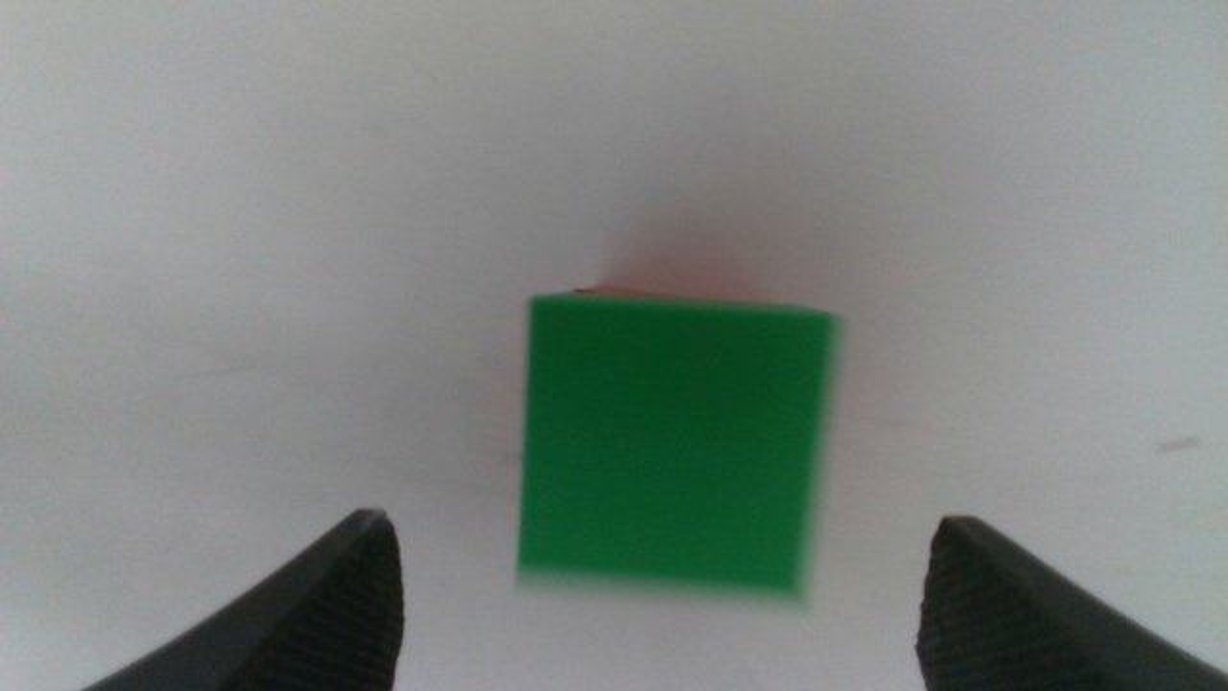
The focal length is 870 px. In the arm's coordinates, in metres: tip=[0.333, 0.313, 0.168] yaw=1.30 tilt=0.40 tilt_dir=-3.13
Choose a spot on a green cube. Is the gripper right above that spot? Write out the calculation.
Green cube: pixel (676, 442)
Spot straight below the gripper: (676, 522)
Gap right in the picture ≈ -0.001 m
Gap up in the picture ≈ 0.015 m
Picture right, in the arm's axes = (cos(yaw), sin(yaw)) = (cos(1.30), sin(1.30)) = (0.267, 0.964)
Picture up, in the arm's axes = (-sin(yaw), cos(yaw)) = (-0.964, 0.267)
Move = gap right × picture right + gap up × picture up = -0.001 × (0.267, 0.964) + 0.015 × (-0.964, 0.267) = (-0.015, 0.003) m
Target = tip + move = (0.333, 0.313) + (-0.015, 0.003) = (0.318, 0.316) m
Length of the move = √((-0.015)² + 0.003²) = 0.015 m
Lined up (within 0.02 m)? 0.015 < 0.02, so yes
